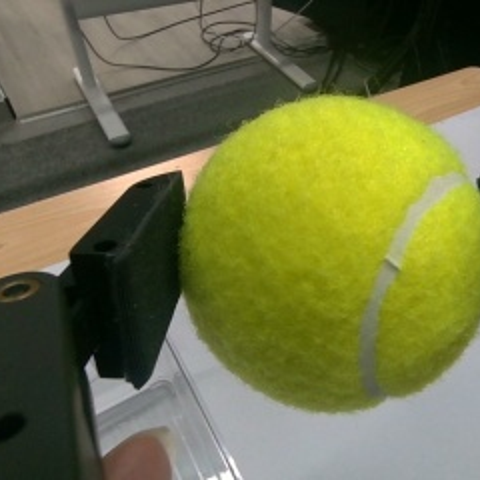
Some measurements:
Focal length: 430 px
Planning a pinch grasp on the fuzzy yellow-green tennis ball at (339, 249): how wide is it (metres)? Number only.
0.067
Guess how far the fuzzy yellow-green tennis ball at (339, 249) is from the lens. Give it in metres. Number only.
0.077
